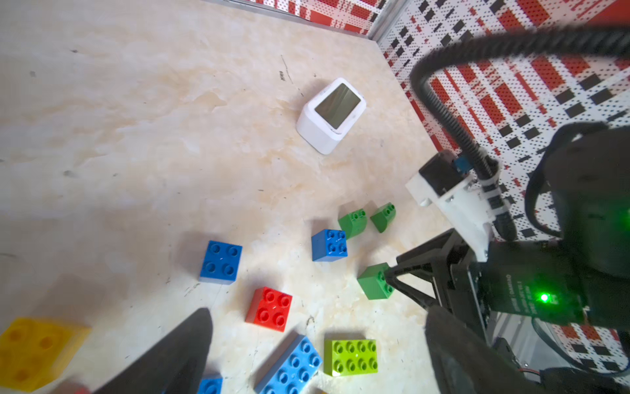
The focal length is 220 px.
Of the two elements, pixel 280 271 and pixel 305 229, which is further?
pixel 305 229

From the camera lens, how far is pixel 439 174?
0.20 metres

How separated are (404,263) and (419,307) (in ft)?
0.54

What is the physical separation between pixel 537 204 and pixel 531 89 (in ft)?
0.75

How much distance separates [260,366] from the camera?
22.6 cm

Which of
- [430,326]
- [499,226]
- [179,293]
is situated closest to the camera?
[430,326]

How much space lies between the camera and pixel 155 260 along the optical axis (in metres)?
0.22

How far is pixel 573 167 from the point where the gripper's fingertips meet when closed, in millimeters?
168

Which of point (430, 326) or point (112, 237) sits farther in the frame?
point (112, 237)

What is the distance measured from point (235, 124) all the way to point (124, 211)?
0.16 metres

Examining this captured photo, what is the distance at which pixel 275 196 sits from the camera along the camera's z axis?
0.30 metres

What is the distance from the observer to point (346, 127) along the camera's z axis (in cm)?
35.9

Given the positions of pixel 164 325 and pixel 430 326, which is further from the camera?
pixel 164 325

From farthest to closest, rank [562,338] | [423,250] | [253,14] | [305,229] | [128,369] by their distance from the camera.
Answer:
[562,338] > [253,14] > [305,229] > [423,250] > [128,369]

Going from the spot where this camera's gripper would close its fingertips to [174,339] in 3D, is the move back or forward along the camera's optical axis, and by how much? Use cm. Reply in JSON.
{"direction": "back", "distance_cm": 2.1}

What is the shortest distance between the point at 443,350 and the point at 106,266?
10.38 inches

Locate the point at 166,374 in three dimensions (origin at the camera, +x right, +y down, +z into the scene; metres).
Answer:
(-0.047, 0.053, 0.069)

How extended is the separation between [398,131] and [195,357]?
537 mm

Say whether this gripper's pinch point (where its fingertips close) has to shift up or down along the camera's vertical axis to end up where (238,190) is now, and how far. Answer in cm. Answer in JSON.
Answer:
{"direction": "up", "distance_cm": 5.5}

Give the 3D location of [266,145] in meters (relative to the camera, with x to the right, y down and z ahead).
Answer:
(-0.076, -0.068, 0.329)

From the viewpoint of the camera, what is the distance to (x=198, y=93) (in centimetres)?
30.8

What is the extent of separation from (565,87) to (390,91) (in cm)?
32.7

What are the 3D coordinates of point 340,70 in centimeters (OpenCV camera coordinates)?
(5.0, -26.4, 50.0)

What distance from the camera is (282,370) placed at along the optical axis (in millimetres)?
217

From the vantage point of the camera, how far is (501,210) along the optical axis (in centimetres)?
18.5

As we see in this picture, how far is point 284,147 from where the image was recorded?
34.4 centimetres

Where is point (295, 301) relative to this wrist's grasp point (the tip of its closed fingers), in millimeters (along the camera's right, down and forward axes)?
(-27, 70, 171)
